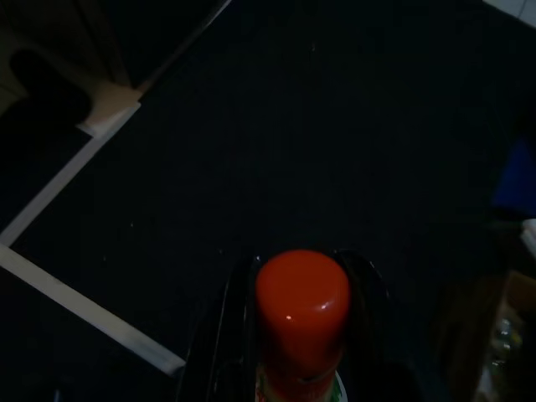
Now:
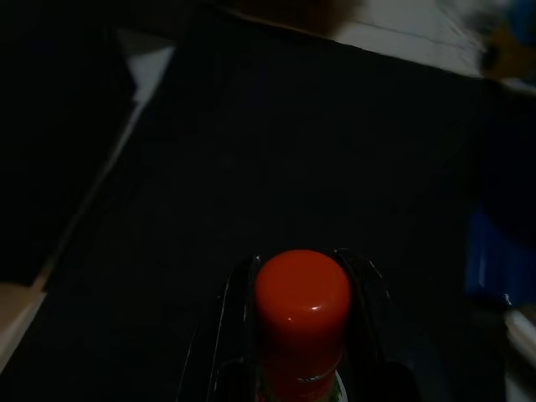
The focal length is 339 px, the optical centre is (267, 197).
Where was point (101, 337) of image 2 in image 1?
[180, 146]
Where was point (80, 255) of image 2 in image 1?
[173, 82]
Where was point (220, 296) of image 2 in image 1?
on the gripper
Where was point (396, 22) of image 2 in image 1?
out of view
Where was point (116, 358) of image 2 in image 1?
[189, 164]
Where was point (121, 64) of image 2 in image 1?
out of view
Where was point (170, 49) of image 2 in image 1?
out of view
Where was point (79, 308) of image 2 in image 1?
[166, 121]
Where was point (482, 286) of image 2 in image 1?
[510, 199]
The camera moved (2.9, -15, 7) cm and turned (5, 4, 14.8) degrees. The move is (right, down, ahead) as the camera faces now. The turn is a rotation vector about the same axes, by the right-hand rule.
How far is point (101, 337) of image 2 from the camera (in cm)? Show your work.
Same point in image 1: (180, 146)
Lens distortion: small
Without the rotation = (180, 146) rotated by (-5, -4, -14.8) degrees = (149, 202)
Parallax in y = 202 - 337 = -135 px
Pixels from centre = 202 - 197 = 5 px
Depth = (focal length × move down - pixels from centre × move ahead) / parallax = (339 × (-15) - 5 × 7) / (-135) = (-5085 - 35) / (-135) = -5120 / (-135) = 37.9 cm
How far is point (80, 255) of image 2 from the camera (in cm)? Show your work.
Same point in image 1: (173, 82)
Lens distortion: small
Without the rotation = (173, 82) rotated by (-5, -4, -14.8) degrees = (127, 142)
Parallax in y = 142 - 255 = -113 px
Pixels from centre = 142 - 197 = -55 px
Depth = (focal length × move down - pixels from centre × move ahead) / parallax = (339 × (-15) - (-55) × 7) / (-113) = (-5085 - (-385)) / (-113) = -4700 / (-113) = 41.6 cm
